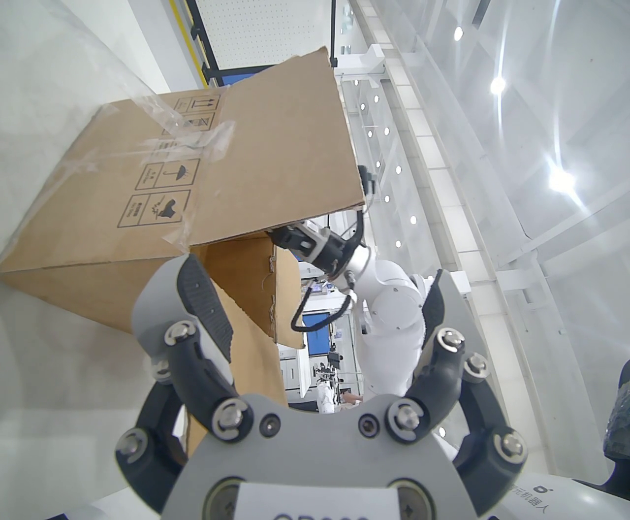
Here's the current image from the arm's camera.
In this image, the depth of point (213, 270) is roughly 1.6 ft.
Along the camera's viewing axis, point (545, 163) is 16.2 ft out.
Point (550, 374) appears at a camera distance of 17.8 ft.
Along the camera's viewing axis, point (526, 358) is 18.6 ft out.
